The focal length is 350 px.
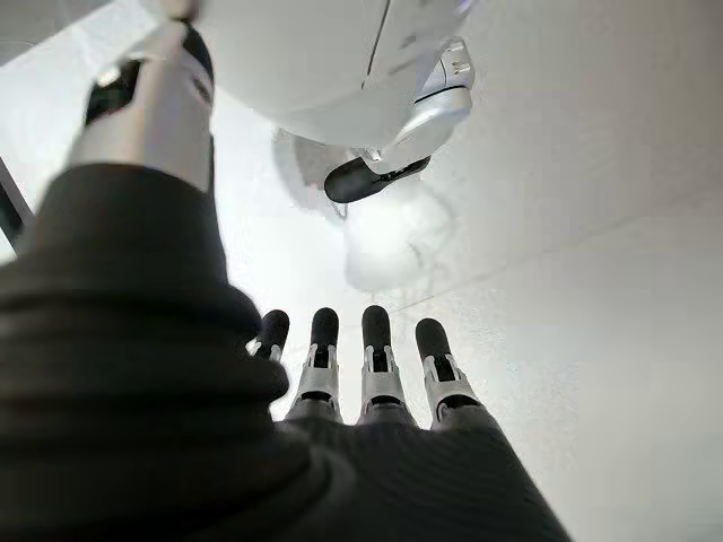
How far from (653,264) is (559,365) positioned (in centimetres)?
15.3

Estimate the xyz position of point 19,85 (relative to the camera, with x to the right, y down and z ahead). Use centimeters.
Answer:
(-31.4, -16.5, 36.4)

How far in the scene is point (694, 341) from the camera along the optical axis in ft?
1.401

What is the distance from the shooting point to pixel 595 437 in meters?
0.456

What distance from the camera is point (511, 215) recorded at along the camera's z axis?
1.342ft

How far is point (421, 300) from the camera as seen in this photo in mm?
431

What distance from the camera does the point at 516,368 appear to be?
0.444 metres

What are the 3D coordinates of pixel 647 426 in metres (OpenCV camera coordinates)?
(0.382, 0.215, 0.450)

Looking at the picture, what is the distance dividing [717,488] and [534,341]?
325 millimetres

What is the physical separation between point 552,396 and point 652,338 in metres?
0.131

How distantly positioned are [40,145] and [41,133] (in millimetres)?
11

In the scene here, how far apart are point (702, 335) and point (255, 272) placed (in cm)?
52.8

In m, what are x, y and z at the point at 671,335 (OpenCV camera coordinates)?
(0.390, 0.099, 0.427)

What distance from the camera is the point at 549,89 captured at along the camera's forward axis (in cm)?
38.4

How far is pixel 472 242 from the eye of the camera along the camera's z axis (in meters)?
0.416

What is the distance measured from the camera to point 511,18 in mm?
372

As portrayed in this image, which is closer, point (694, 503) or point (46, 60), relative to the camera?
point (46, 60)

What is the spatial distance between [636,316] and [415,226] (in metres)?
0.277

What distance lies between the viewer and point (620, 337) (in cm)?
43.0
